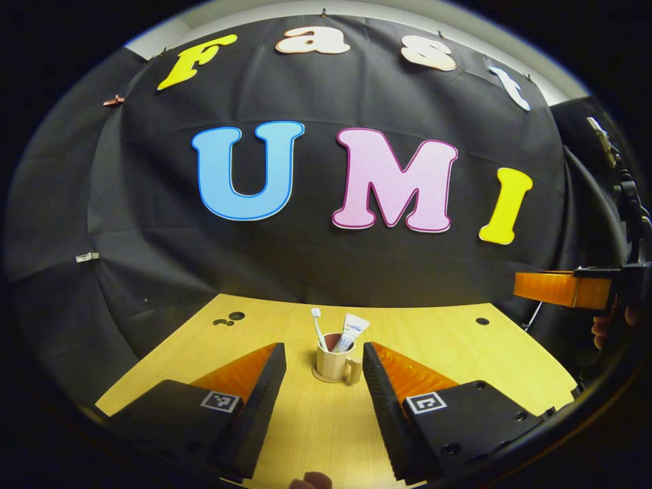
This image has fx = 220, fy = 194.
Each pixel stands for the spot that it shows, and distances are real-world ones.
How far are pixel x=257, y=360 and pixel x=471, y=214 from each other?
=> 71.1 centimetres
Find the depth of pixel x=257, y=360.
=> 11.4 centimetres
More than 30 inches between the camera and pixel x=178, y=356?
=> No
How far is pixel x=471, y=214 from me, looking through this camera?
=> 57.7 centimetres
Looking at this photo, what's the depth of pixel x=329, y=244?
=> 61.5 centimetres
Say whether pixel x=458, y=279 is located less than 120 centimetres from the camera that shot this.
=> Yes
